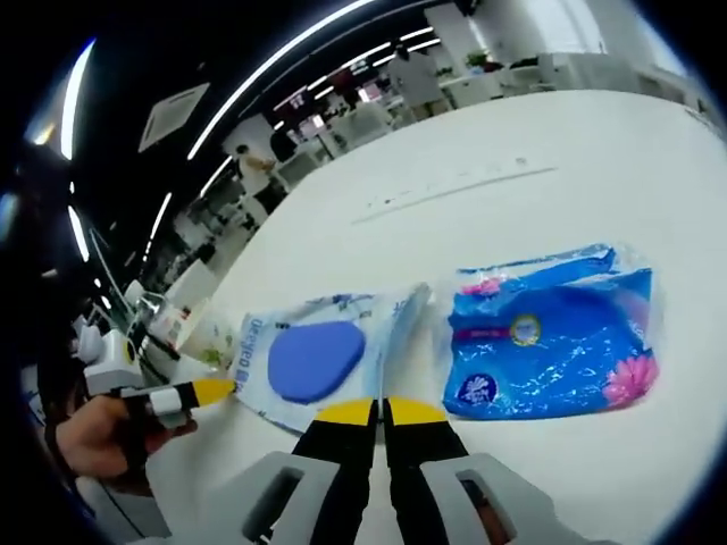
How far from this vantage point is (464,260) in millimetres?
194

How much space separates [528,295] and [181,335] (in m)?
0.356

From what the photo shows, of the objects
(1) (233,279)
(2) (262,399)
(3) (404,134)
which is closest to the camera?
(2) (262,399)

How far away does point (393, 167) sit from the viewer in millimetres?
449

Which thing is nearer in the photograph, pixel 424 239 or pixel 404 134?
pixel 424 239

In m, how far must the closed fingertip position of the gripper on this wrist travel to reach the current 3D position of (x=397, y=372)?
0.029

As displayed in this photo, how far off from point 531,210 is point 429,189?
0.154 metres

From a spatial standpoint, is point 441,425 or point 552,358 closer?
point 441,425

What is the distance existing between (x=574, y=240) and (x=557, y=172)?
12.4cm

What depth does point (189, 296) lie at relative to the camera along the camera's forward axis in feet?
4.569

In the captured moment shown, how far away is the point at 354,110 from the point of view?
1.995m

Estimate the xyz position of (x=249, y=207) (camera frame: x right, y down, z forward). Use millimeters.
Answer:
(-1894, -1175, 3185)

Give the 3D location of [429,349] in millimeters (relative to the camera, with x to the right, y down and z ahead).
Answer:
(38, 44, 157)

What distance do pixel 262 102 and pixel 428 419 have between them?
5519 mm

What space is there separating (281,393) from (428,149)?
49.1 cm

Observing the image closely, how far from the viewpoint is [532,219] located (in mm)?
180

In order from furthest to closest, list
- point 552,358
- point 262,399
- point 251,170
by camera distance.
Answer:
point 251,170 → point 262,399 → point 552,358

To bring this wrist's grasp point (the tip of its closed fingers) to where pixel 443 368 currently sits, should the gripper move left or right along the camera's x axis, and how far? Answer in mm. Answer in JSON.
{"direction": "right", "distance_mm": 33}

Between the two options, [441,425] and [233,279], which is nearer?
[441,425]

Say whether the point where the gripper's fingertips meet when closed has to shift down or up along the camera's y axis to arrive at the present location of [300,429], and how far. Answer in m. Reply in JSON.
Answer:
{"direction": "down", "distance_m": 0.052}

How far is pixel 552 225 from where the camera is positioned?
163 millimetres

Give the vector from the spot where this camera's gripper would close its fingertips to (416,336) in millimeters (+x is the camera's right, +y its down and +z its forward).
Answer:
(19, -18, 42)

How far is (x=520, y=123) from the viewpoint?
33.4 centimetres

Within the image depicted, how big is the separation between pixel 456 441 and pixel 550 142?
40.0cm

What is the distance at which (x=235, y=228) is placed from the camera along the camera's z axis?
4038 mm

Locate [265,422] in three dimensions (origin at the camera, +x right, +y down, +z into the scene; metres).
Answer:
(-0.101, 0.128, 0.180)

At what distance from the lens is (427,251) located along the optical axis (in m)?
0.225
